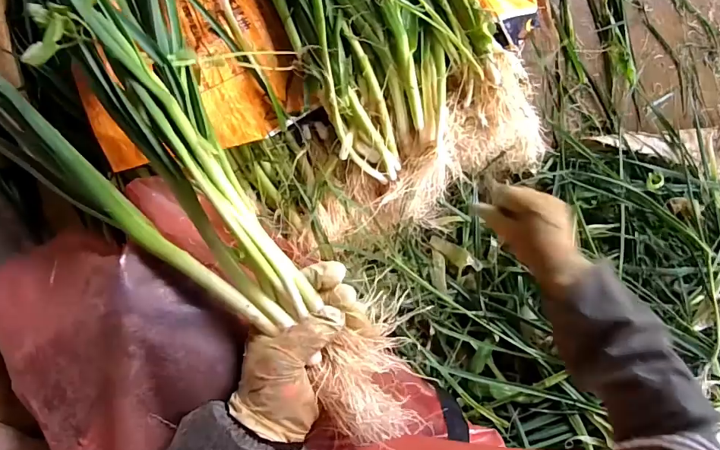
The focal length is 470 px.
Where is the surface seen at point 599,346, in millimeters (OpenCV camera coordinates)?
(226, 115, 389)

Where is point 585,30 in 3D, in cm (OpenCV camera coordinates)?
(46.8, -38.1, 81.1)

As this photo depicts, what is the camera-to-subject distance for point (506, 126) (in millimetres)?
628

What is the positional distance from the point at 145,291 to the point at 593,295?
39.7 cm

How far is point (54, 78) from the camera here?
1.744 feet

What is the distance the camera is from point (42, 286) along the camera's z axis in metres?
0.403

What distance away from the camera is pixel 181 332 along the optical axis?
34.7 cm

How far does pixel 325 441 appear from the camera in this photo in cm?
38.2

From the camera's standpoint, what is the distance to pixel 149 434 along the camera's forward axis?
0.340 metres

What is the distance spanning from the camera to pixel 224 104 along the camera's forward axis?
53.5 cm

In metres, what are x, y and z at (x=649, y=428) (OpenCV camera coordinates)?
(0.255, 0.177, 0.320)

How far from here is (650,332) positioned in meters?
0.374

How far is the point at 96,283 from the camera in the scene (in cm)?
35.2
